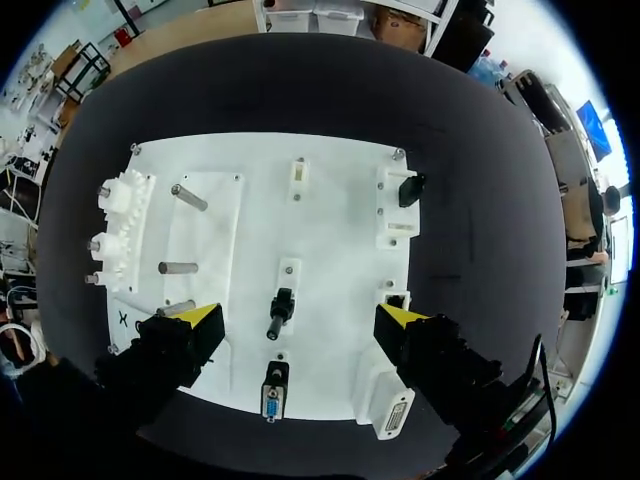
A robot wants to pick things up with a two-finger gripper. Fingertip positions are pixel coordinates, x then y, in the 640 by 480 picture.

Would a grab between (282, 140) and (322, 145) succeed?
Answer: No

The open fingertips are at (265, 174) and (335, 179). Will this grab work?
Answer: Yes

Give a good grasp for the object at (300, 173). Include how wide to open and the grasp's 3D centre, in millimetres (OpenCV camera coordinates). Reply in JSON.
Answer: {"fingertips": [[278, 178], [321, 179]], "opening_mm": 34, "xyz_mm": [-7, -43, 162]}

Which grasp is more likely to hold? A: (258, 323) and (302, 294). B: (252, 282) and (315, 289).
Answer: A

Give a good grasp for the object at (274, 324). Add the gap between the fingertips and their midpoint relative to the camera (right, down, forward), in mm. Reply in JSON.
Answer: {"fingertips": [[250, 307], [312, 315]], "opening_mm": 36, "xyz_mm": [-16, 45, 115]}

